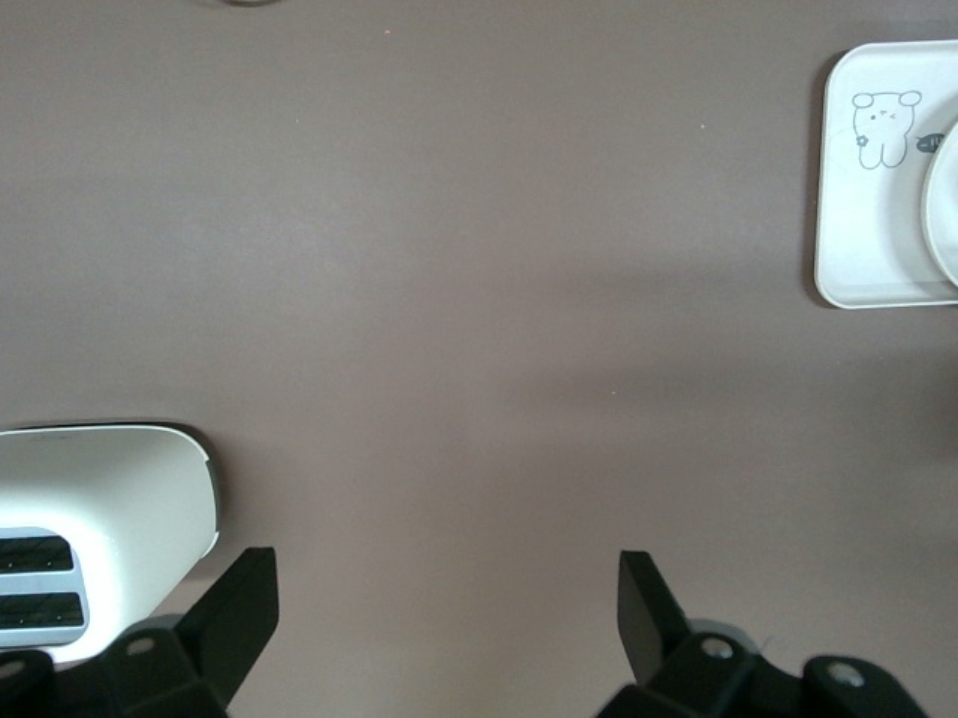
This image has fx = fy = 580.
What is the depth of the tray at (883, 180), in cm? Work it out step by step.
True span ≈ 22.5 cm
Edge pixels: (886, 44), (886, 307)
Apparent span = 307 − 44 = 263 px
Distance from the camera = focal length × true span / apparent span = 580 × 22.5 / 263 = 49.6 cm
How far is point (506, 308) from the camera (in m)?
0.52
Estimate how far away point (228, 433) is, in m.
0.53
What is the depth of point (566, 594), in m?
0.57
